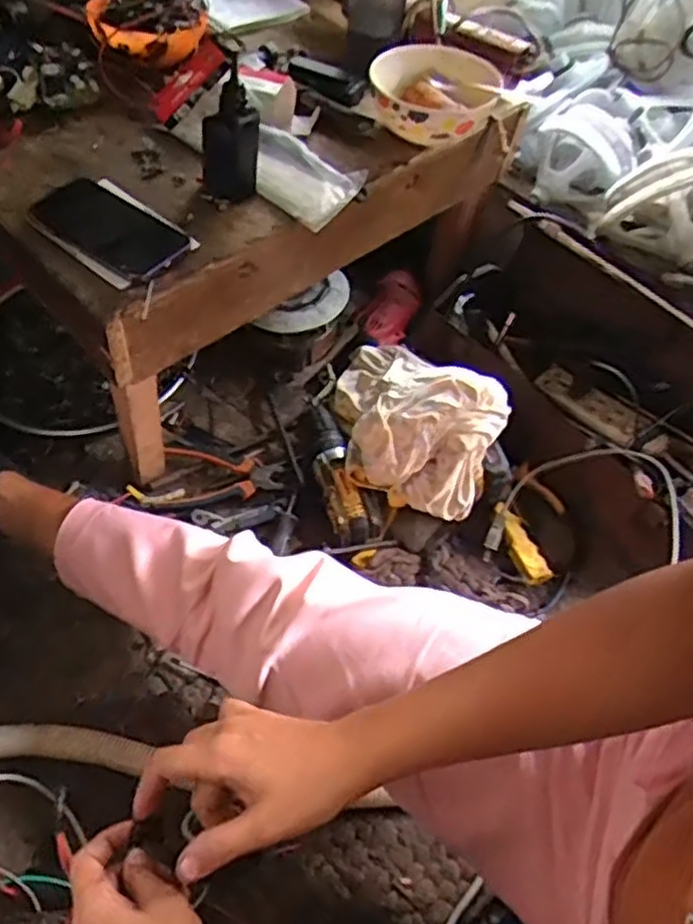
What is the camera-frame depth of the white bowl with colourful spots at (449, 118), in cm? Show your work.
Opposite edges: (369, 83), (502, 83)
Actual span across the view ≈ 15.5 cm
Span in the image = 502 - 369 = 133 px
Focal length ≈ 730 px
Depth = focal length × actual span / span in the image = 730 × 15.5 / 133 = 85.1 cm
